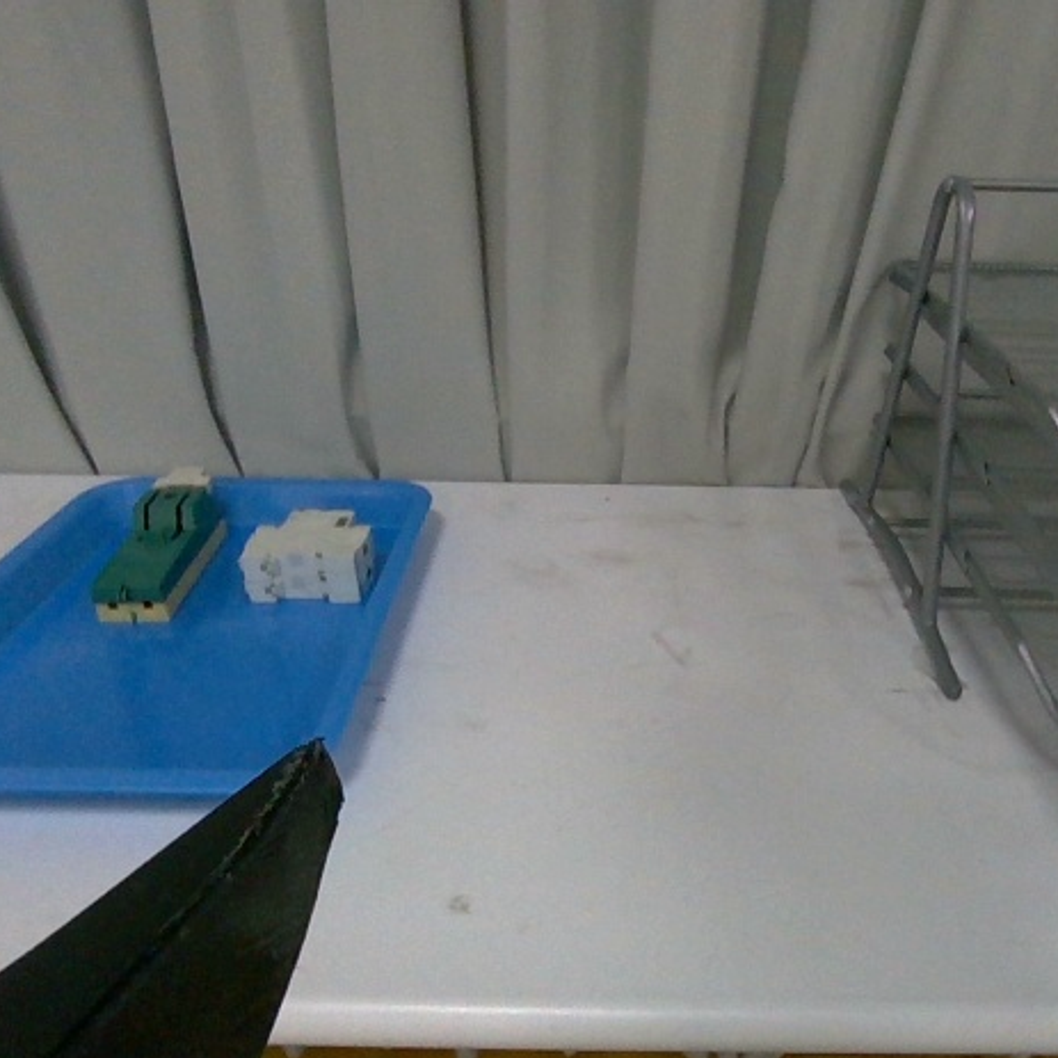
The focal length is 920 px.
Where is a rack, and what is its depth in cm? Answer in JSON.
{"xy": [944, 435], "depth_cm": 52.2}
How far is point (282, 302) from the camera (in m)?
0.654
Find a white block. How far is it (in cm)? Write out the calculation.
Position in the image: (309, 560)
Edge pixels: (241, 554), (373, 557)
Size in the image = √((373 − 241)² + (557 − 554)²) = 132 px
Real size ≈ 8.4 cm
Distance from the camera = focal length × real size ÷ size in the image = 920 × 8.4 ÷ 132 = 58.5 cm
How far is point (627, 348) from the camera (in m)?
0.688
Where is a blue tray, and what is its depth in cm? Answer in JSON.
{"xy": [17, 686], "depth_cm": 51.9}
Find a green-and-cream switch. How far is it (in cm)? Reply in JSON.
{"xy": [161, 551], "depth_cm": 60.0}
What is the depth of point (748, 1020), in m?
0.354
